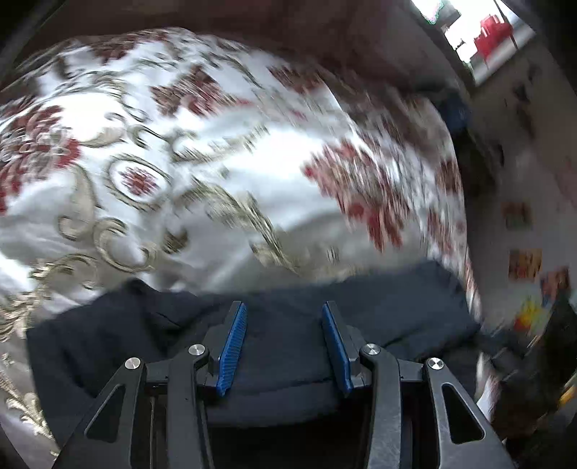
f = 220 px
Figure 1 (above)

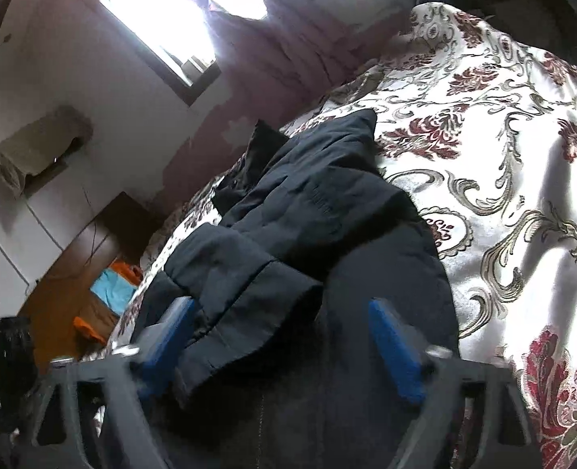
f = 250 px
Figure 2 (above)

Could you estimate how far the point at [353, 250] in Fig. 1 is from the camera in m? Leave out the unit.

0.200

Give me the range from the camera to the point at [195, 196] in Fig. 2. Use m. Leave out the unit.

1.269

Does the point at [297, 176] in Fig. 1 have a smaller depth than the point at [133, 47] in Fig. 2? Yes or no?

Yes

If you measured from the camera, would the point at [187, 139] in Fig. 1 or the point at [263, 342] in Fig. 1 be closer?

point at [263, 342] in Fig. 1

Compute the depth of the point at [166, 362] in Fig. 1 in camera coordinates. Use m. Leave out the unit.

0.070

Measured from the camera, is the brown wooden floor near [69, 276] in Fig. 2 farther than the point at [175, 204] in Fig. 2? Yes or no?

No

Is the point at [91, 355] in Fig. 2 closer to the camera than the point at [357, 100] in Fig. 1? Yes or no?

No

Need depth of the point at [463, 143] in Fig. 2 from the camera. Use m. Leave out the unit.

0.233

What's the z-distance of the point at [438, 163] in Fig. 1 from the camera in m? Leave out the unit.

0.647

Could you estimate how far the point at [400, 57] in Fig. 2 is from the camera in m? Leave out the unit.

0.712

